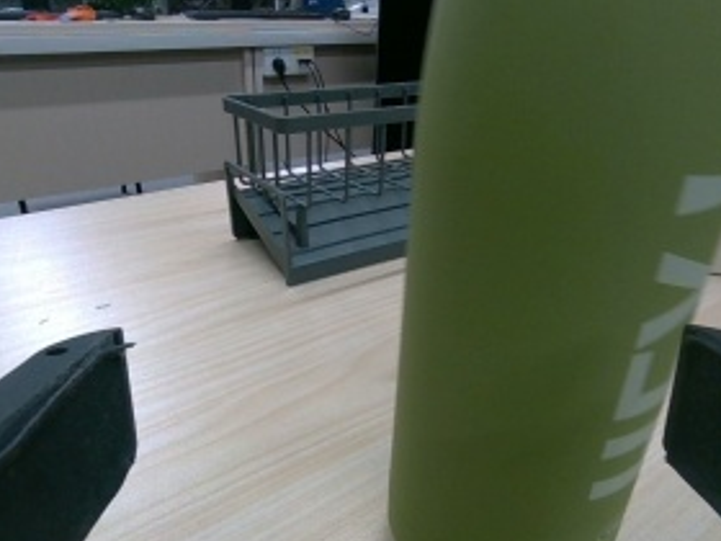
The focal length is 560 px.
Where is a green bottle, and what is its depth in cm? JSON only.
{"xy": [588, 104], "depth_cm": 9.3}
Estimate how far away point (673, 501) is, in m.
0.20
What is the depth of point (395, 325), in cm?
31.8
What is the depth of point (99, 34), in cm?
137.8
